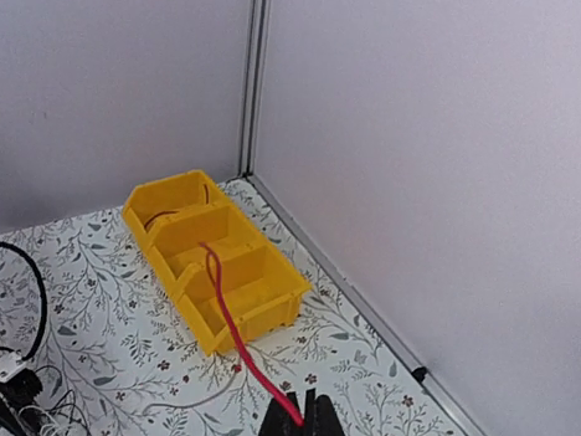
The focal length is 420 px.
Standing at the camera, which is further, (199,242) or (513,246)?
(199,242)

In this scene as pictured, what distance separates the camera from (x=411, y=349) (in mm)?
650

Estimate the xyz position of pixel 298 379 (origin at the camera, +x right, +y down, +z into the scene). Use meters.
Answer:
(0.011, 0.232, 0.581)

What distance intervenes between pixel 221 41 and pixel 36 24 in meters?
0.370

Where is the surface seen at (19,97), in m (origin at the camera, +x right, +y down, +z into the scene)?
(-0.503, -0.215, 0.650)

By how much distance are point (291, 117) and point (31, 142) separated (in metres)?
0.518

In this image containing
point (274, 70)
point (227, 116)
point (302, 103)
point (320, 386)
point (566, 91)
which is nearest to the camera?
point (566, 91)

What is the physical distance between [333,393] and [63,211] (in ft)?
2.199

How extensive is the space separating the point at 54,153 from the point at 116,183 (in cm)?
15.9

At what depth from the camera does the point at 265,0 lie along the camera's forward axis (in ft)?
2.519

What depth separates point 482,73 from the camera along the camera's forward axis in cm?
42.7

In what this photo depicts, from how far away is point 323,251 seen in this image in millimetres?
812

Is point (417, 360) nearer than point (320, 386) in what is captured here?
No

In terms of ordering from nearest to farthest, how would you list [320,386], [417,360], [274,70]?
[320,386] → [417,360] → [274,70]

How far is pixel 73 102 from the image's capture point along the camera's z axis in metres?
0.716

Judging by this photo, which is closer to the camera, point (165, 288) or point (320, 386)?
point (320, 386)

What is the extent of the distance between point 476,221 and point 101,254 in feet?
2.043

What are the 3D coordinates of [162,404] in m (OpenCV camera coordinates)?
(-0.174, 0.254, 0.520)

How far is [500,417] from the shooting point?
1.657ft

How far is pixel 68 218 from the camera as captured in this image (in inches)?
30.76

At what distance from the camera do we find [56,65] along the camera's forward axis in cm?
65.6

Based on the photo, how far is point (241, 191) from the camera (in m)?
0.926

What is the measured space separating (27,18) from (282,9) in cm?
47.3
